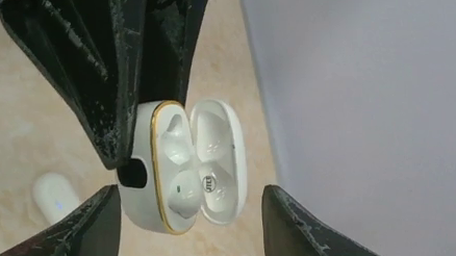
(1) Is the width of the white charging case seen at x=183, y=143 above 10 cm? Write 1 for yes and 0 for no.
Solution: 0
(2) Range to the white charging case seen at x=183, y=143? Roughly is fine. Reply in plain English.
Solution: Looks like 17 cm.
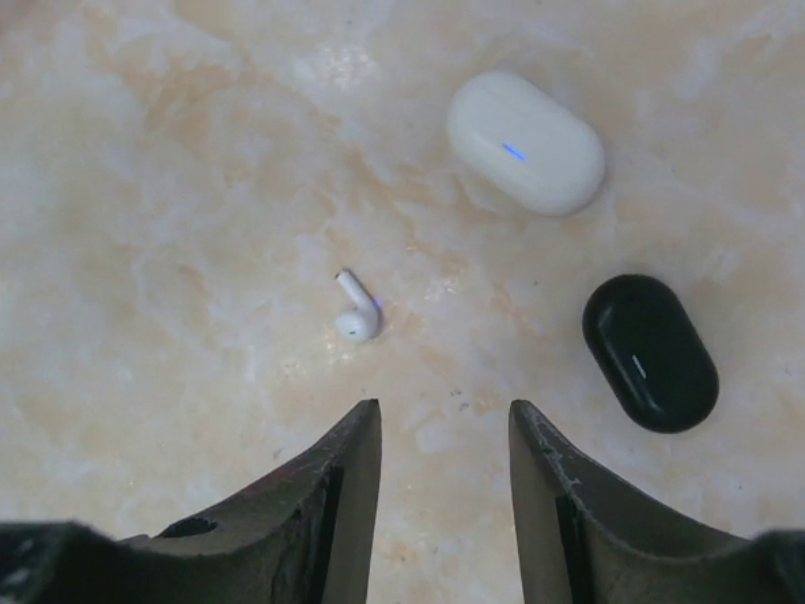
(3) Range to the white charging case seen at x=522, y=142? Roughly is fine. Reply in plain English.
Solution: Looks like 22 cm.
